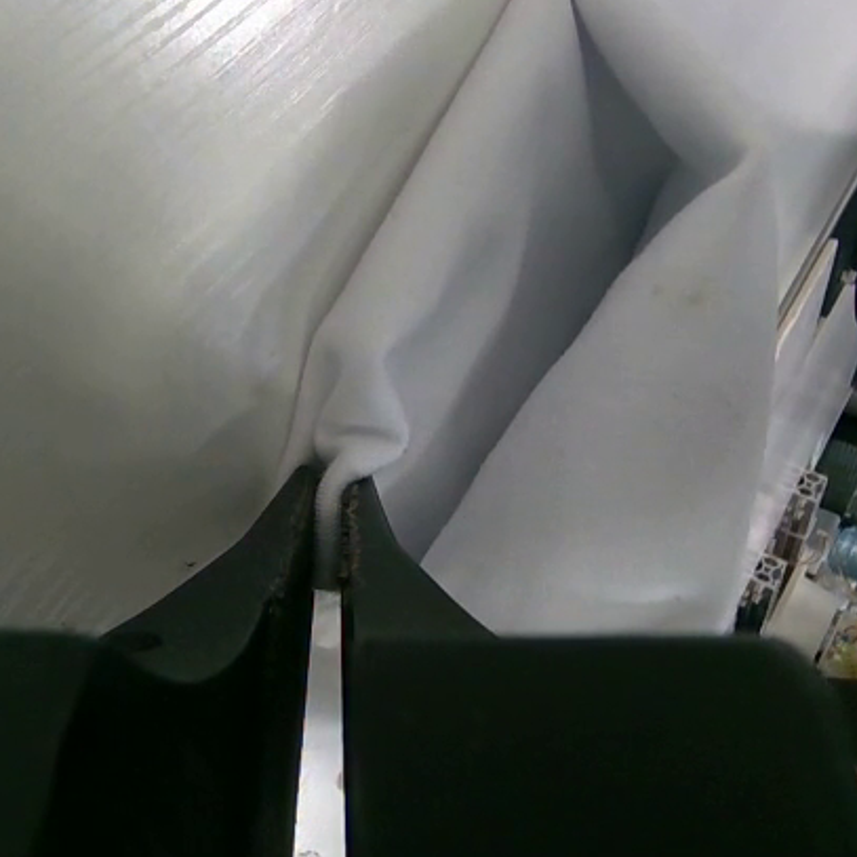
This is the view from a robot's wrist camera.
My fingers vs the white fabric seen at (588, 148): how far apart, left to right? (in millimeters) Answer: 56 right
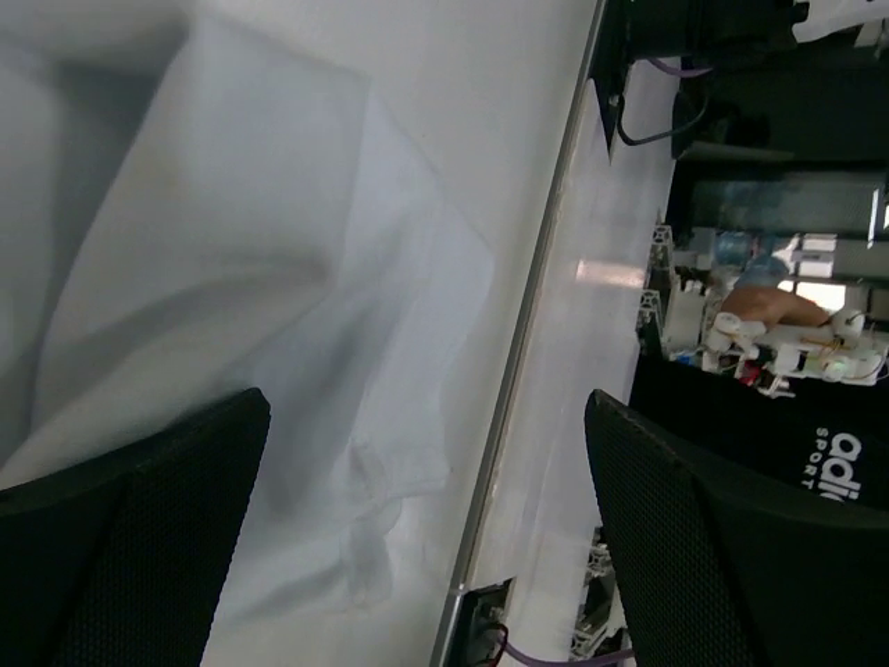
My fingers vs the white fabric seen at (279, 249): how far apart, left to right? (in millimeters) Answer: 39 left
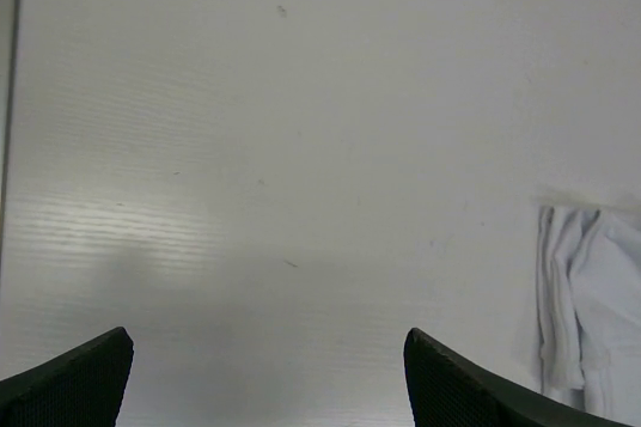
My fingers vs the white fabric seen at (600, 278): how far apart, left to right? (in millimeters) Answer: 284 right
